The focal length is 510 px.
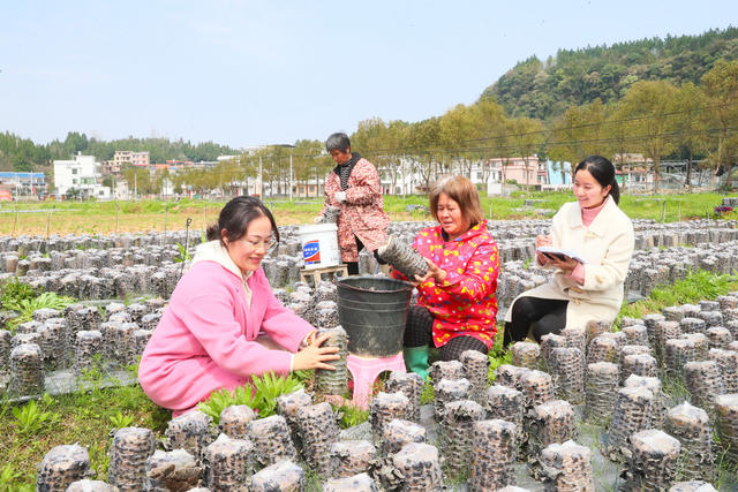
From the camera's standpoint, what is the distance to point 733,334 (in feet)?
11.5

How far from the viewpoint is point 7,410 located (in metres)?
2.68

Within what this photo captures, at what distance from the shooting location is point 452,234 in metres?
3.27

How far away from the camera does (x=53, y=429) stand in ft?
8.36

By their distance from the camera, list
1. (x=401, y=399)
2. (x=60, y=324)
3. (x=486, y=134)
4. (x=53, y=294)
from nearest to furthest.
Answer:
(x=401, y=399) < (x=60, y=324) < (x=53, y=294) < (x=486, y=134)

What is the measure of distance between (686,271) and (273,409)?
217 inches

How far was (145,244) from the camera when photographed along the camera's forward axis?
916 centimetres

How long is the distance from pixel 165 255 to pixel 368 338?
492cm

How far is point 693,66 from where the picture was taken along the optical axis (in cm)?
6669

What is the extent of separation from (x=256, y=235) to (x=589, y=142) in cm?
4331

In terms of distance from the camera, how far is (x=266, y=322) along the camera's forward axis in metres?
2.78

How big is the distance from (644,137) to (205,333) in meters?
43.7

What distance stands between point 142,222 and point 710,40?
3504 inches

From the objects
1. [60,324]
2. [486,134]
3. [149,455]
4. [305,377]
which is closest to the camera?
[149,455]

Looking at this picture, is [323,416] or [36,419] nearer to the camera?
[323,416]

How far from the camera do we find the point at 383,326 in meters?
2.76

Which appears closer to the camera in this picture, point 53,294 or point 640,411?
point 640,411

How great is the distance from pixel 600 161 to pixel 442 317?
144 centimetres

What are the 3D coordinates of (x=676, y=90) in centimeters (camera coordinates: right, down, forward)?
(2381, -1206, 3953)

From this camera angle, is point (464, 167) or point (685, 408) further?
point (464, 167)

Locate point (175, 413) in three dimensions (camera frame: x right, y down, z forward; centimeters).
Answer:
(-94, 81, 248)

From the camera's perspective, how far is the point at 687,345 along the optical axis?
9.65ft

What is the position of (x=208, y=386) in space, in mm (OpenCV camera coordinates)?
(-746, 652, 2365)
